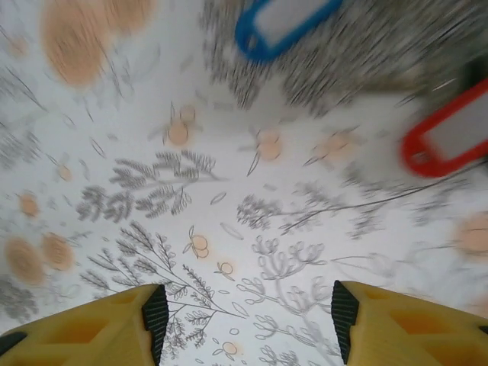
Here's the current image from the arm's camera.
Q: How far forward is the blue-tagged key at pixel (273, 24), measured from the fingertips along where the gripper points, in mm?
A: 68 millimeters
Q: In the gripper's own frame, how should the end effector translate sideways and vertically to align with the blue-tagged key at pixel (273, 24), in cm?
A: right 1.1 centimeters and up 7.9 centimeters
